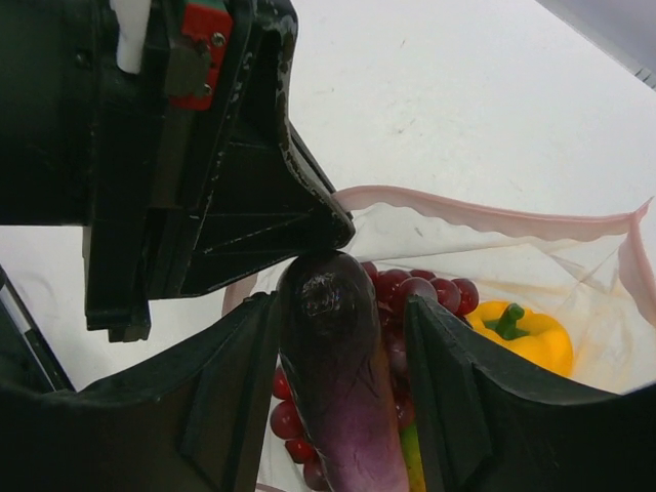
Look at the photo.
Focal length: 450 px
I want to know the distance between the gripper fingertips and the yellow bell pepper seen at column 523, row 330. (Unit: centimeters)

14.2

